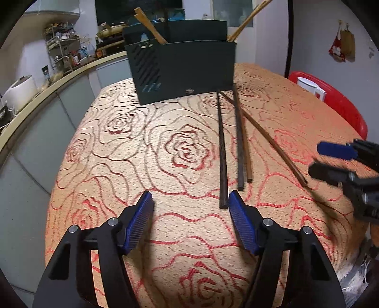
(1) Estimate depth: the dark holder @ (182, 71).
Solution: Close to 24.1 centimetres.
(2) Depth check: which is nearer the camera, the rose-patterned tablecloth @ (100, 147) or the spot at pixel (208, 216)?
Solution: Pretty sure it's the spot at pixel (208, 216).
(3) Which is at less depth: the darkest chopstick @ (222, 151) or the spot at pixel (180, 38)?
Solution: The darkest chopstick @ (222, 151) is the nearer one.
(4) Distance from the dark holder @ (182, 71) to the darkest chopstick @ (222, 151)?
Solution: Best guess: 18.0 centimetres.
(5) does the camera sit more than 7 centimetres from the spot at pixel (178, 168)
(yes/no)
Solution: yes
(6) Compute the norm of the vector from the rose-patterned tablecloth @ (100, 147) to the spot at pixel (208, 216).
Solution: They're about 18.2 centimetres apart.
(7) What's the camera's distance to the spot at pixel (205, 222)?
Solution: Estimated at 11.3 centimetres.
